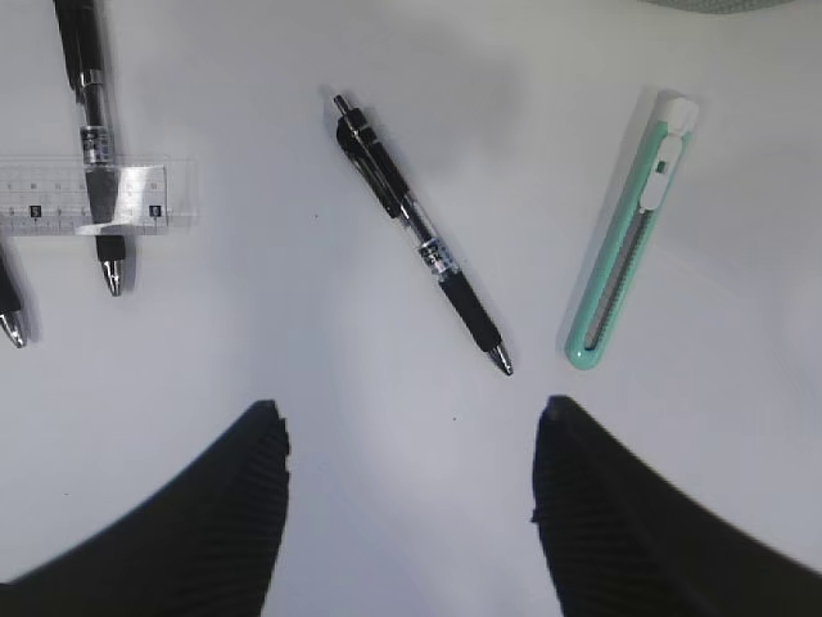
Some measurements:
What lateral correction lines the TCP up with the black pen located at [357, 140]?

left by 0.018 meters

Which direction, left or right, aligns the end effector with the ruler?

left

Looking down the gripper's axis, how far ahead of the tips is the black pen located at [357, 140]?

~0.176 meters

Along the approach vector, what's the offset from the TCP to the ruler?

~0.167 meters

